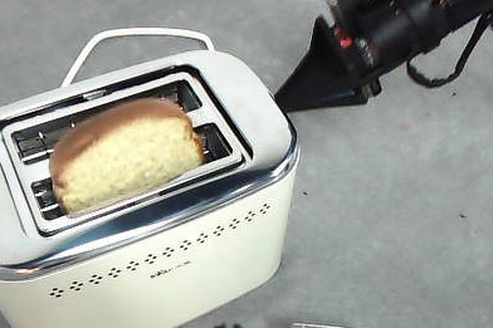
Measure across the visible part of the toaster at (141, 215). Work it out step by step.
Real span: about 21.9 cm
Endpoints: (59, 88), (205, 312)
Span in the image = sqrt((205 - 59)^2 + (312 - 88)^2) = 267 px
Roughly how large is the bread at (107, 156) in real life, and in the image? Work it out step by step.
Real span: about 9.8 cm
Endpoints: (51, 178), (191, 125)
Span in the image = sqrt((191 - 51)^2 + (178 - 125)^2) = 150 px
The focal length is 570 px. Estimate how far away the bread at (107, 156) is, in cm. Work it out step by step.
Depth = focal length * real span / span in the image = 570 * 9.8 / 150 = 37.2 cm
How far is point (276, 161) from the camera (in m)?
0.400
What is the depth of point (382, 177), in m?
0.623
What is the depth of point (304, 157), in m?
0.638
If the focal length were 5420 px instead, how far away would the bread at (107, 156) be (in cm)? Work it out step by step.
Depth = focal length * real span / span in the image = 5420 * 9.8 / 150 = 354.1 cm
